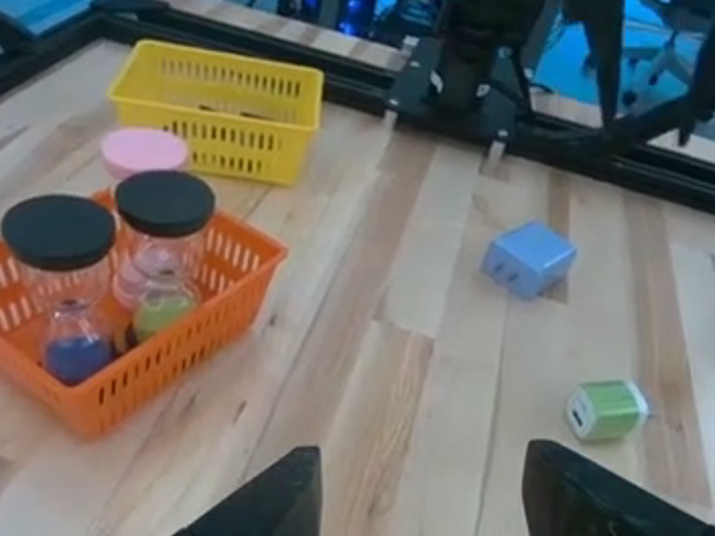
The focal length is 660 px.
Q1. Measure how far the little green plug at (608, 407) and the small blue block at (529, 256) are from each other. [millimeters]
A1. 140 mm

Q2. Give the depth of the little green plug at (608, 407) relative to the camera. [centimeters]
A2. 37.5 cm

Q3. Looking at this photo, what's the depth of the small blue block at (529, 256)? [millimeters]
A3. 470 mm

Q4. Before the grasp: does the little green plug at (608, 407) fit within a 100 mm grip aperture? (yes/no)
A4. Yes

